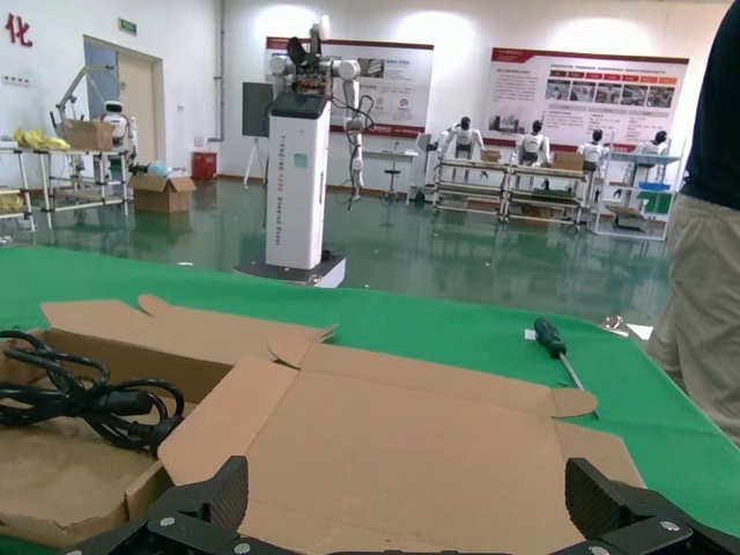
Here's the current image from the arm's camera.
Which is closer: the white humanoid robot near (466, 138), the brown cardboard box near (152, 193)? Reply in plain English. The nearer to the camera, of the white humanoid robot near (466, 138) and the brown cardboard box near (152, 193), is the brown cardboard box.
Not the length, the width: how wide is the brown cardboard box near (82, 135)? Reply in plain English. Edge to edge, the brown cardboard box near (82, 135) spans 278 mm.
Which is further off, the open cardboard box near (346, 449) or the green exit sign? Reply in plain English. Between the open cardboard box near (346, 449) and the green exit sign, the one lying at greater depth is the green exit sign.
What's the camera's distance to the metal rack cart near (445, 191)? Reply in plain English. The distance between the lens and the metal rack cart near (445, 191) is 6258 mm.
